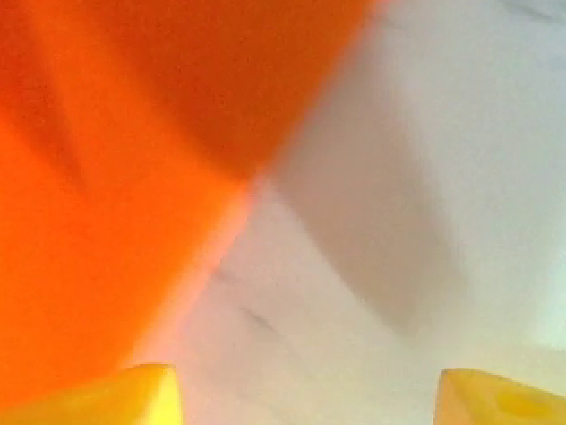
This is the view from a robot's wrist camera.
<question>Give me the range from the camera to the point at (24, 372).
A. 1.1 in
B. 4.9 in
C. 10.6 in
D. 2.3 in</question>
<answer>B.</answer>
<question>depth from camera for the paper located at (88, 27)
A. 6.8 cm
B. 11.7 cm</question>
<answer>B.</answer>
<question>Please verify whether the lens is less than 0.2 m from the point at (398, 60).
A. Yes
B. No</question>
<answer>A.</answer>
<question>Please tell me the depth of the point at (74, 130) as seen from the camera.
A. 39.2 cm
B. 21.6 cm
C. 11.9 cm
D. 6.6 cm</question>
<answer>C.</answer>
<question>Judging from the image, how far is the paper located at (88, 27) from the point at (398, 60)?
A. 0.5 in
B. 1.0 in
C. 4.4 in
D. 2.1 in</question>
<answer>D.</answer>
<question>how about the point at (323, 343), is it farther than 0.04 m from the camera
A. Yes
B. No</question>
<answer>A.</answer>
